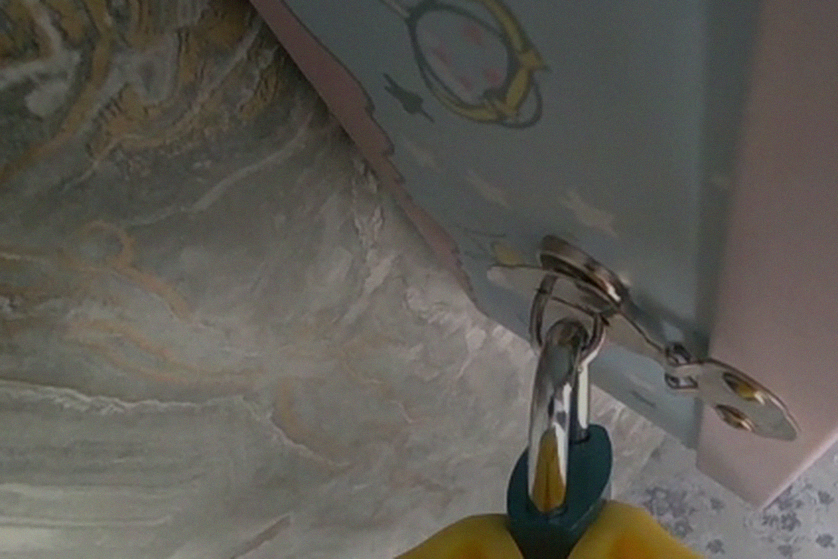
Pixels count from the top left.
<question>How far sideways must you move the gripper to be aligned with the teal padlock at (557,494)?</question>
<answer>0.3 centimetres to the right</answer>
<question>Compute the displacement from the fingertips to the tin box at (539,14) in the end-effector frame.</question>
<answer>0.0 centimetres to the right, 6.4 centimetres up and 0.9 centimetres back</answer>
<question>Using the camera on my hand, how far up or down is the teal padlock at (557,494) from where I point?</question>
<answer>1.3 centimetres up</answer>
